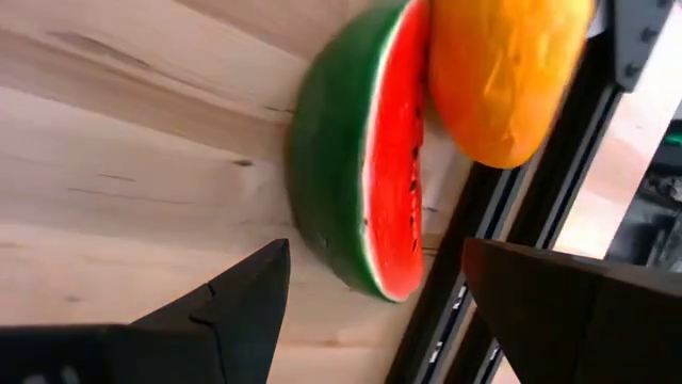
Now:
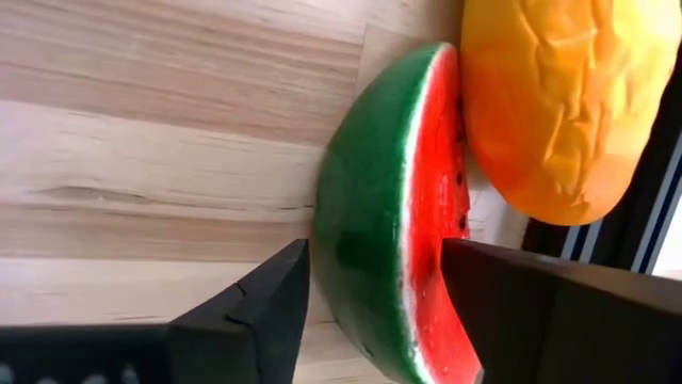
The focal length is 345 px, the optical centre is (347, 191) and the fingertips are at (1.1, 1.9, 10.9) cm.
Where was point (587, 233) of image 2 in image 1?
[518, 173]
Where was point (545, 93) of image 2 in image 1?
[491, 36]
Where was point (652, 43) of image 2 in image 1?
[569, 11]
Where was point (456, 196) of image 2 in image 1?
[413, 128]
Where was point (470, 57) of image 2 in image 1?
[440, 4]
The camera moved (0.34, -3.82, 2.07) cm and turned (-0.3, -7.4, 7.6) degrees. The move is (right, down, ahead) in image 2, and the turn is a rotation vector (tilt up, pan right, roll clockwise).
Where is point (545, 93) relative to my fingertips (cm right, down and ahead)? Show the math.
Same point in image 1: (491, 36)
Lens distortion: small
With the camera's turn undone = (491, 36) rotated by (0.3, 7.4, -7.6) degrees = (523, 2)
Shift in y = 2 - 93 = -91 px
Pixels from centre = 2 - 191 = -189 px
Depth = (focal length × move down - pixels from centre × move ahead) / shift = (345 × (-3.82) - (-189) × 2.07) / (-91) = (-1317.9 - (-391.23)) / (-91) = -926.67 / (-91) = 10.2 cm
Right of the camera = (x - centre x) × depth / focal length = (545 - 347) × 10.2 / 345 = 5.9 cm
Down from the camera = (y - centre y) × depth / focal length = (93 - 191) × 10.2 / 345 = -2.9 cm
From the fingertips = (right, down, depth) - fingertips = (5.9, -2.9, 10.2) - (1.1, 1.9, 10.9) = (4.8, -4.8, -0.7) cm
Would the fingertips close on that exact spot? no
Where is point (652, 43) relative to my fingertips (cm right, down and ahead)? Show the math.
Same point in image 1: (569, 11)
Lens distortion: small
With the camera's turn undone = (569, 11) rotated by (0.3, 7.4, -7.6) degrees = (609, -42)
Shift in y = -42 - 43 = -85 px
Pixels from centre = -42 - 191 = -233 px
Depth = (focal length × move down - pixels from centre × move ahead) / shift = (345 × (-3.82) - (-233) × 2.07) / (-85) = (-1317.9 - (-482.31)) / (-85) = -835.59 / (-85) = 9.8 cm
Right of the camera = (x - centre x) × depth / focal length = (652 - 347) × 9.8 / 345 = 8.7 cm
Down from the camera = (y - centre y) × depth / focal length = (43 - 191) × 9.8 / 345 = -4.2 cm
From the fingertips = (right, down, depth) - fingertips = (8.7, -4.2, 9.8) - (1.1, 1.9, 10.9) = (7.6, -6.1, -1.1) cm
Would the fingertips close on that exact spot? no
